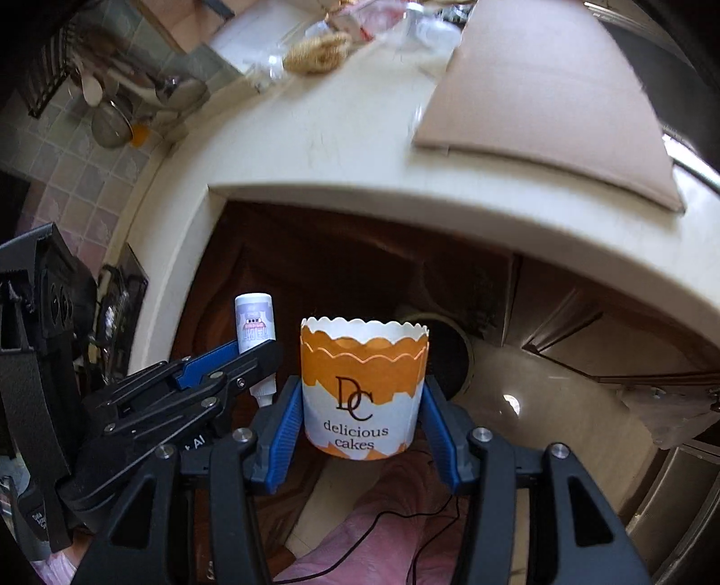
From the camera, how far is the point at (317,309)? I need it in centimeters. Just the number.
58.3
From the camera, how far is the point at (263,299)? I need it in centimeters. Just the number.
16.7
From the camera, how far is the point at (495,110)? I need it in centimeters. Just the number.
11.6
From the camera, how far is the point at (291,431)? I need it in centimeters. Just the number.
9.1
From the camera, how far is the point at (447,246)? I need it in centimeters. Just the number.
19.8
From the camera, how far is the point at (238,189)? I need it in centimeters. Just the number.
25.2
